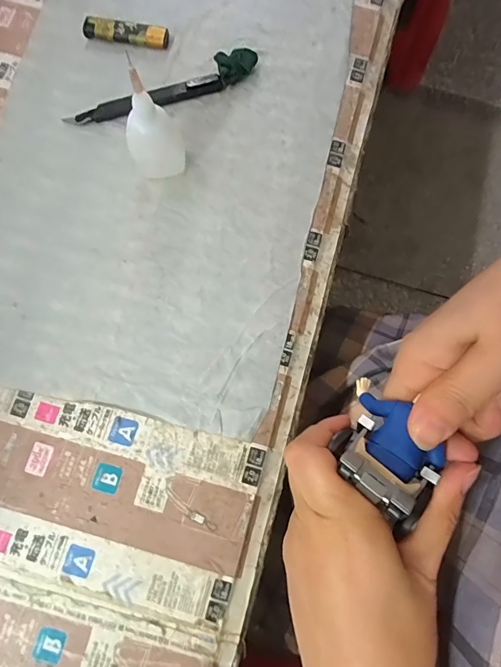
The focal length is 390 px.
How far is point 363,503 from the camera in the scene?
0.163 metres

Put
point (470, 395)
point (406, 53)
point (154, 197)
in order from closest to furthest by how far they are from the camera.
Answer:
point (470, 395)
point (154, 197)
point (406, 53)

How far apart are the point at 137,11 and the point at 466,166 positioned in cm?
113.7

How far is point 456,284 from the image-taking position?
1030 millimetres

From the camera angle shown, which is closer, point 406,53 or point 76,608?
point 76,608

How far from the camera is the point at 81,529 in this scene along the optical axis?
0.952ft

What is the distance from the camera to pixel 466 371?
16.4 centimetres

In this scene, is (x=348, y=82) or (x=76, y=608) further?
(x=348, y=82)

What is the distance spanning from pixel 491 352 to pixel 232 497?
213 mm

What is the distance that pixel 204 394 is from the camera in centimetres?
31.4

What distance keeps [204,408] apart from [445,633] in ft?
0.654

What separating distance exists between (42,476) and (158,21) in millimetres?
432

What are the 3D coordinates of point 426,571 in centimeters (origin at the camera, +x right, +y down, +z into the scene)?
(7.5, 10.1, 16.5)

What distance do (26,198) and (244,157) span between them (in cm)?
20.0

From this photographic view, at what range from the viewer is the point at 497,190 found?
1.060m

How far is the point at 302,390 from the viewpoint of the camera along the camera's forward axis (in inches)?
12.81

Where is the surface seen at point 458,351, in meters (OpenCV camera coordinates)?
(0.092, 0.008, 0.172)

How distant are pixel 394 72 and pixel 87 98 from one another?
3.655 ft

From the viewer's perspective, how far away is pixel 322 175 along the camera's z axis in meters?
0.356

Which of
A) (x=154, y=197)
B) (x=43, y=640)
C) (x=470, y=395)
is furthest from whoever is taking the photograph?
(x=154, y=197)

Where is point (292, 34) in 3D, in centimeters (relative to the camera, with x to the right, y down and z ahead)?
(4.2, -30.0, 39.0)

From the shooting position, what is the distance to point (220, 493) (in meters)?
0.296

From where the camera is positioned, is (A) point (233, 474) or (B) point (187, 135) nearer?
(A) point (233, 474)
